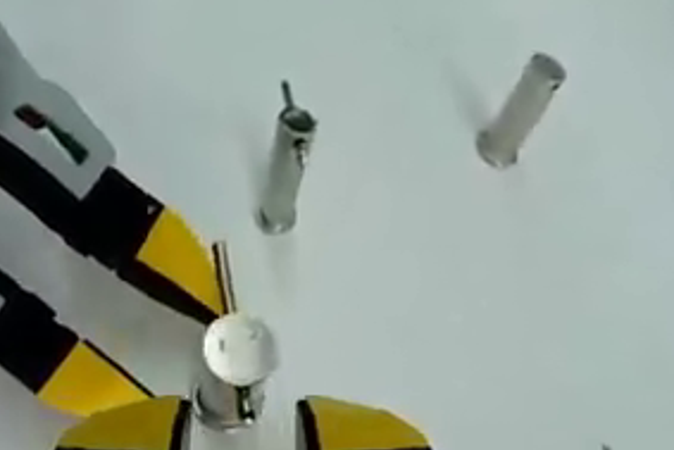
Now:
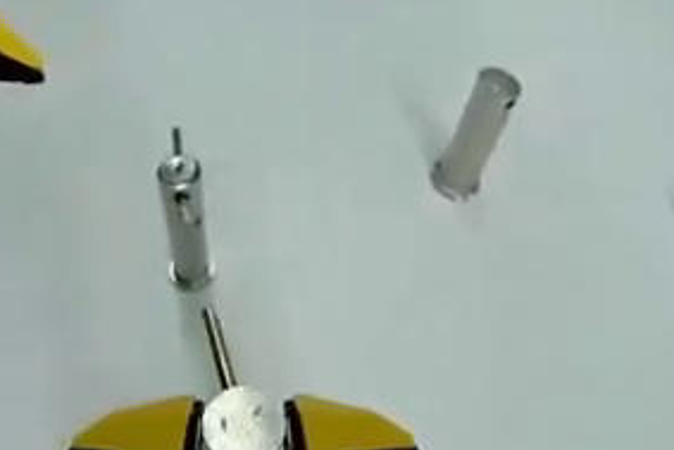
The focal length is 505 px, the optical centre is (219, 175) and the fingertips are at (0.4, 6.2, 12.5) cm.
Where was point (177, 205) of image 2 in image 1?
[294, 150]
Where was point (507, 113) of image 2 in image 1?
[551, 95]
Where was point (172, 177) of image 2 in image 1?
[291, 125]
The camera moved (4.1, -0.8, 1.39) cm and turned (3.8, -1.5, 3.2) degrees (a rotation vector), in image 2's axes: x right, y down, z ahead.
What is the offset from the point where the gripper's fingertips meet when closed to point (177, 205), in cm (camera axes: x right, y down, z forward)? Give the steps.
Same point in image 1: (294, 150)
Lens distortion: small
With the camera's turn undone = (294, 150) rotated by (-3.8, 1.5, -3.2) degrees = (307, 179)
Parallax in x = 307 − 177 = 130 px
Pixels from centre = 307 − 219 = 88 px
Depth = (focal length × move right − pixels from centre × move ahead) / parallax = (505 × 4.1 − 88 × 1.39) / 130 = (2070.5 − 122.32) / 130 = 1948.18 / 130 = 15.0 cm
Right of the camera = (x − centre x) × depth / focal length = (177 − 219) × 15.0 / 505 = -1.2 cm
Down from the camera = (y − centre y) × depth / focal length = (205 − 175) × 15.0 / 505 = 0.9 cm
Offset = (right, down, depth) − fingertips = (-1.2, 0.9, 15.0) − (0.4, 6.2, 12.5) = (-1.6, -5.3, 2.5) cm
Would closing now pinch that exact spot? no
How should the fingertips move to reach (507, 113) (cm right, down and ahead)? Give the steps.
Same point in image 1: (551, 95)
Lens distortion: too large to triangulate
Depth by eye ≈ 18.5 cm
Right of the camera ≈ 12.0 cm
Down from the camera ≈ -2.6 cm
Offset = (right, down, depth) − fingertips = (12.0, -2.6, 18.5) − (0.4, 6.2, 12.5) = (11.6, -8.8, 6.0) cm
Would closing now pinch that exact spot? no
